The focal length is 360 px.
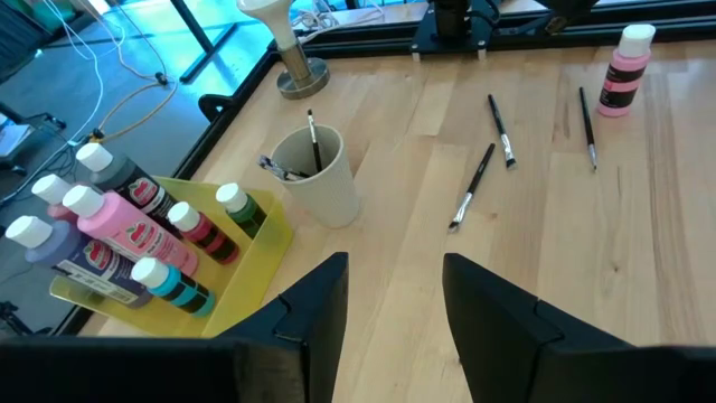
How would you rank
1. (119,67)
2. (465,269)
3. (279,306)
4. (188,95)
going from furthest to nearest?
(119,67) → (188,95) → (465,269) → (279,306)

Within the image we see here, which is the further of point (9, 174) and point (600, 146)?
point (9, 174)

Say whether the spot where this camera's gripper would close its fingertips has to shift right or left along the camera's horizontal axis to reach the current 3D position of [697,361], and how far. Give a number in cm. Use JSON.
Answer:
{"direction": "right", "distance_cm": 2.2}

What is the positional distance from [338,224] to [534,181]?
0.760 feet

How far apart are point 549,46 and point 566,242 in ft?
1.087

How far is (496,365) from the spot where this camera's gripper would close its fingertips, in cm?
4.3

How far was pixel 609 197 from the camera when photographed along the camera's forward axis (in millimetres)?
374

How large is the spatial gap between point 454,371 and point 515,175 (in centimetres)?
23.1

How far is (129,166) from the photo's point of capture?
42.5cm

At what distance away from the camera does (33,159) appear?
2681 millimetres

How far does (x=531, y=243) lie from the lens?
36.9cm

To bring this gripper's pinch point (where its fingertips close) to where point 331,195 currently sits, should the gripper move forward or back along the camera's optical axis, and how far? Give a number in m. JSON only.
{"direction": "forward", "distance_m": 0.282}

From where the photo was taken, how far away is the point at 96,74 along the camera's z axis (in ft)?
10.908

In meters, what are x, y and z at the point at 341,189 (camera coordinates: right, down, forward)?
(-0.021, -0.017, 0.396)

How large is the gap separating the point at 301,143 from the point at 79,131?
10.370 ft

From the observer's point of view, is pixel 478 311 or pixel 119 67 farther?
pixel 119 67

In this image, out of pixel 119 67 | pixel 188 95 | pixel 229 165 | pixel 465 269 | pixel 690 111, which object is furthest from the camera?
pixel 119 67

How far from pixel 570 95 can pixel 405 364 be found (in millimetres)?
396

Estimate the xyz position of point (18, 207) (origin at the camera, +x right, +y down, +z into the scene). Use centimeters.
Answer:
(-222.7, 1.7, 232.8)

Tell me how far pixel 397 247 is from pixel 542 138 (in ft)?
0.740

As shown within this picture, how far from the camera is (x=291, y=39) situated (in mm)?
597

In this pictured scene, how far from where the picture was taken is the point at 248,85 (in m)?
0.694

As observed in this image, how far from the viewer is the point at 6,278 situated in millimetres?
1933

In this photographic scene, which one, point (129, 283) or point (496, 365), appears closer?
point (496, 365)

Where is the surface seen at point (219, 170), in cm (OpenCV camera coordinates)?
(-22.9, -5.5, 58.4)

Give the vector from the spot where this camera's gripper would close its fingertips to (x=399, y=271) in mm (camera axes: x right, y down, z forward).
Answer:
(32, 53, 282)

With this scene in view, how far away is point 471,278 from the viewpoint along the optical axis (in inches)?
3.38
